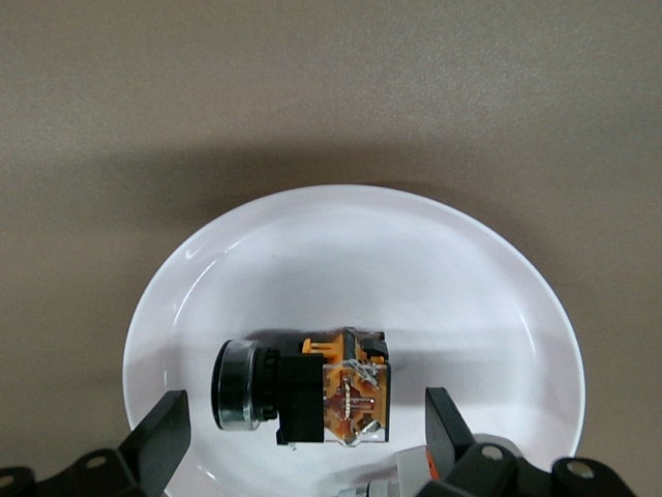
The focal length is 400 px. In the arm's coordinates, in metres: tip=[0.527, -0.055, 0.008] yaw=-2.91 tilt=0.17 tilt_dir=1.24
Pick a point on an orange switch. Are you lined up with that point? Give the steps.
Orange switch: pixel (305, 389)
Spot straight below the gripper: (306, 395)
Error right in the picture: about 0.001 m
Error up in the picture: about 0.008 m
Picture right, in the arm's axes = (cos(yaw), sin(yaw)) = (cos(-2.91), sin(-2.91)) = (-0.973, -0.230)
Picture up, in the arm's axes = (-sin(yaw), cos(yaw)) = (0.230, -0.973)
Move = error right * picture right + error up * picture up = 0.001 * (-0.973, -0.230) + 0.008 * (0.230, -0.973) = (0.001, -0.008) m
Goal = tip + move = (0.527, -0.055) + (0.001, -0.008) = (0.528, -0.063) m
Length of the move = sqrt(0.001^2 + (-0.008)^2) = 0.008 m
Lined up (within 0.02 m)? 0.008 < 0.02, so yes
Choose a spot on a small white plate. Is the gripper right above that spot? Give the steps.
Small white plate: pixel (362, 250)
Spot straight below the gripper: (306, 395)
Error right in the picture: about 0.022 m
Error up in the picture: about 0.058 m
Picture right, in the arm's axes = (cos(yaw), sin(yaw)) = (cos(-2.91), sin(-2.91)) = (-0.973, -0.230)
Picture up, in the arm's axes = (-sin(yaw), cos(yaw)) = (0.230, -0.973)
Move = error right * picture right + error up * picture up = 0.022 * (-0.973, -0.230) + 0.058 * (0.230, -0.973) = (-0.008, -0.061) m
Goal = tip + move = (0.527, -0.055) + (-0.008, -0.061) = (0.519, -0.116) m
Length of the move = sqrt((-0.008)^2 + (-0.061)^2) = 0.062 m
Lined up (within 0.02 m)? 0.062 >= 0.02, so no
